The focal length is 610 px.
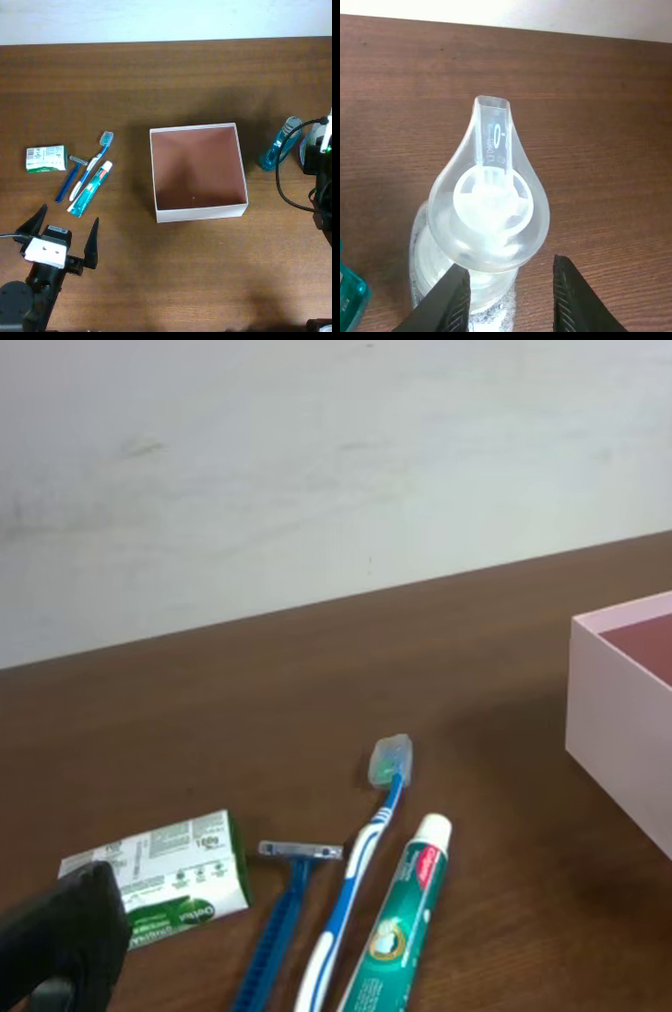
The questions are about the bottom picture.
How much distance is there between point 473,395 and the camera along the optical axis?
1.833ft

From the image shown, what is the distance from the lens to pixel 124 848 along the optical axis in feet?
1.061

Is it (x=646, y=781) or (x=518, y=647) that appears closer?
(x=646, y=781)

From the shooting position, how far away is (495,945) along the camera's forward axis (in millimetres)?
265

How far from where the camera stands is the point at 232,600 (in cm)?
61.8

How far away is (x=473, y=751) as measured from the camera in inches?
15.12

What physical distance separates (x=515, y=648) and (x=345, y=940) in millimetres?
291

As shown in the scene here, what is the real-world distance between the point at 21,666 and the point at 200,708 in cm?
22.9

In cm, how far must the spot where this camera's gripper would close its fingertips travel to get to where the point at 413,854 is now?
20.7

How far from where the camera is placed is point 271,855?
339mm

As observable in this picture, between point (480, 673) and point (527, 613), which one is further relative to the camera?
point (527, 613)

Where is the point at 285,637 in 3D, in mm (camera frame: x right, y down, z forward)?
(-46, -35, 575)

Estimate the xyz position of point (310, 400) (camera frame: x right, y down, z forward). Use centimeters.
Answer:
(-2.1, -24.3, 54.2)

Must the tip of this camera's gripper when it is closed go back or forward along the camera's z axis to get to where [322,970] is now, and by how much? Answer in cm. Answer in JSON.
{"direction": "forward", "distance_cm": 16.8}

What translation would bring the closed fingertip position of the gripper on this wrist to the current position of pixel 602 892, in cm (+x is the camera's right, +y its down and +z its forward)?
(11.5, 7.0, 18.2)

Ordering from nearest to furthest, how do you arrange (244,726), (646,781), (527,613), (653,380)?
(646,781), (244,726), (527,613), (653,380)

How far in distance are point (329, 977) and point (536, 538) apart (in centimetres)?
51.8

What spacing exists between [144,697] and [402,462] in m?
0.317

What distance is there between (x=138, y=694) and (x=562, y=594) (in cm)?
39.1

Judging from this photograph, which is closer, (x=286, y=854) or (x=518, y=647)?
(x=286, y=854)

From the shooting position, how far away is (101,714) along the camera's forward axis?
510 millimetres

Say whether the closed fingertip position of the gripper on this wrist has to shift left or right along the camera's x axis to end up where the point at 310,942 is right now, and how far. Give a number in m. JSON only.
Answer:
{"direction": "left", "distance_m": 0.024}

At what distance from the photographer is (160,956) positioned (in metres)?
0.297

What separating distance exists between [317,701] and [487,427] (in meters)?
0.324

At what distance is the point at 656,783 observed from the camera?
28.0 cm

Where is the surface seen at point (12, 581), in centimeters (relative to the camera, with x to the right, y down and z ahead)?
(-28.3, -8.3, 57.7)

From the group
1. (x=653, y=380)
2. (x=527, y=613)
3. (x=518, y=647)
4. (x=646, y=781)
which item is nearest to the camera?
(x=646, y=781)
